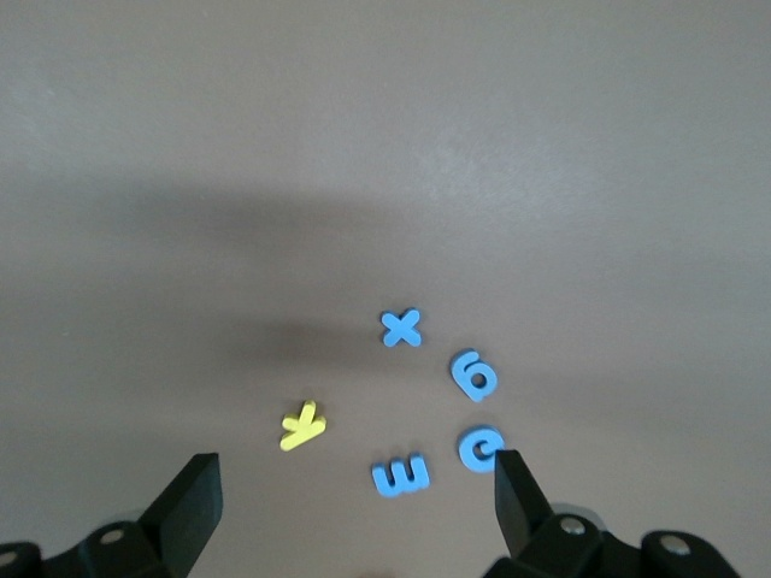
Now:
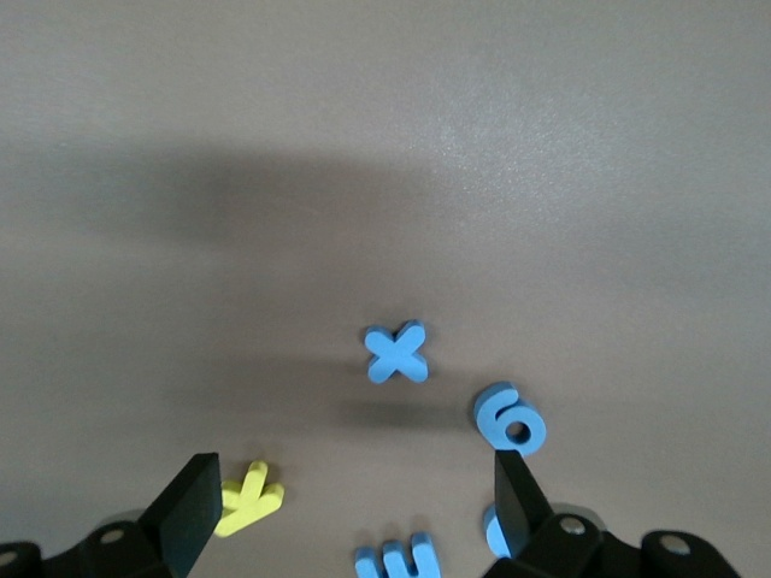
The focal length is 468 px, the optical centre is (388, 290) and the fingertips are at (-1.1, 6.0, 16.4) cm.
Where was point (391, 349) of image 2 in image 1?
[398, 325]
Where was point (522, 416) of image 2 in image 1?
[481, 369]
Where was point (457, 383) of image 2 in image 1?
[439, 348]
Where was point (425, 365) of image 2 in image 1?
[420, 336]
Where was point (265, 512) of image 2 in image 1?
[315, 433]
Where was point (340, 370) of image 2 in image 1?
[364, 338]
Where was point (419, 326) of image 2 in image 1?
[416, 311]
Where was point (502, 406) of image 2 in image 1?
[468, 362]
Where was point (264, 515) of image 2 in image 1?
[314, 436]
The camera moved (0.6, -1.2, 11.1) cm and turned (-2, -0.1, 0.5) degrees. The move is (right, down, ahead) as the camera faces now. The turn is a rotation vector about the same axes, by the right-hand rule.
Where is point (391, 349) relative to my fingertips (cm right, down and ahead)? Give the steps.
Same point in image 1: (398, 325)
Lens distortion: small
Corrected for the turn = (398, 325) rotated by (2, 0.1, -0.5) degrees = (399, 309)
Disparity in y = 309 - 349 = -40 px
Pixels from centre = 309 - 290 = 19 px
Depth = (focal length · move down - pixels from centre · move ahead) / disparity = (468 · (-1.2) - 19 · 11.1) / (-40) = (-561.6 - 210.9) / (-40) = -772.5 / (-40) = 19.3 cm
Right of the camera = (x - centre x) · depth / focal length = (391 - 388) · 19.3 / 468 = 0.1 cm
Down from the camera = (y - centre y) · depth / focal length = (349 - 290) · 19.3 / 468 = 2.4 cm
Offset = (right, down, depth) - fingertips = (0.1, 2.4, 19.3) - (-1.1, 6.0, 16.4) = (1.2, -3.6, 2.9) cm
Between the fingers? no
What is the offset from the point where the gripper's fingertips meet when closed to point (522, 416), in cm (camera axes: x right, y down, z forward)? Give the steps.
Same point in image 1: (481, 369)
Lens distortion: small
Corrected for the turn = (481, 369) rotated by (2, 0.1, -0.5) degrees = (482, 352)
Disparity in y = 352 - 416 = -64 px
Pixels from centre = 352 - 290 = 62 px
Depth = (focal length · move down - pixels from centre · move ahead) / disparity = (468 · (-1.2) - 62 · 11.1) / (-64) = (-561.6 - 688.2) / (-64) = -1249.8 / (-64) = 19.5 cm
Right of the camera = (x - centre x) · depth / focal length = (522 - 388) · 19.5 / 468 = 5.6 cm
Down from the camera = (y - centre y) · depth / focal length = (416 - 290) · 19.5 / 468 = 5.2 cm
Offset = (right, down, depth) - fingertips = (5.6, 5.2, 19.5) - (-1.1, 6.0, 16.4) = (6.7, -0.8, 3.1) cm
Between the fingers? no
